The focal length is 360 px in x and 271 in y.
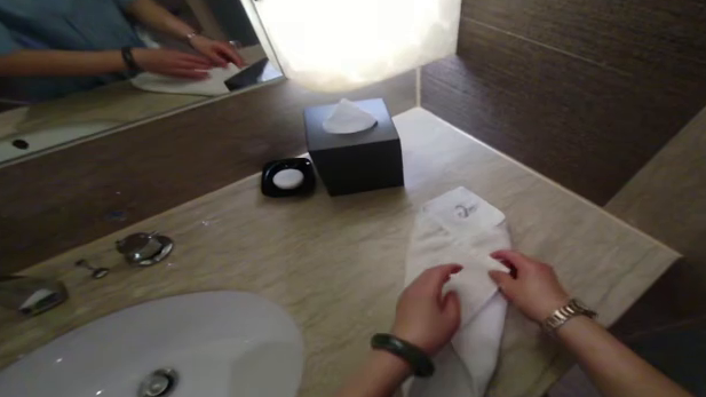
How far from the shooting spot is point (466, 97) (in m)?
0.619

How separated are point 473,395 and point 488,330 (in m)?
0.086

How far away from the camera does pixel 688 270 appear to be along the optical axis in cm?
48.8

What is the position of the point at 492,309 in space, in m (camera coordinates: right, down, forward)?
(0.178, 0.186, 0.449)

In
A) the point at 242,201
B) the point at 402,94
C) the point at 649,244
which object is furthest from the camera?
the point at 402,94

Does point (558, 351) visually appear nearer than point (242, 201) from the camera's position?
Yes

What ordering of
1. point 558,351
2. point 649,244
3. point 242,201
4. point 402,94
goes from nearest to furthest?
point 558,351
point 649,244
point 242,201
point 402,94

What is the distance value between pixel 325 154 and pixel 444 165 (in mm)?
242

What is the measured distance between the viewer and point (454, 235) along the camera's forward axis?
536 mm

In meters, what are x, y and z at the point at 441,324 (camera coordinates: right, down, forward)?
(0.088, 0.163, 0.358)

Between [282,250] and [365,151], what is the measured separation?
23.4 cm

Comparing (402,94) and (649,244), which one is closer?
(649,244)

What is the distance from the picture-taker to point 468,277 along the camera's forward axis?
47.7 centimetres

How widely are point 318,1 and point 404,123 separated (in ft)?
1.215

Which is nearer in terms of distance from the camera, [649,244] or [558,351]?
[558,351]

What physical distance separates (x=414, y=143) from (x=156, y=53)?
0.617m

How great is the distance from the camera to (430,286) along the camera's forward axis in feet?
1.291

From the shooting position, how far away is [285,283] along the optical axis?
53.3cm

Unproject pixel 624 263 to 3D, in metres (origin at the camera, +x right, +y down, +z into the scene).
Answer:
(0.394, 0.128, 0.478)

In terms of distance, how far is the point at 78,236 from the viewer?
2.074 ft

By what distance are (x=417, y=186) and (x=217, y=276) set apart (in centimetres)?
35.6

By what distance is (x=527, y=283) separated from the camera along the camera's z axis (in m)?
0.404

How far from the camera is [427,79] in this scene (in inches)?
26.58
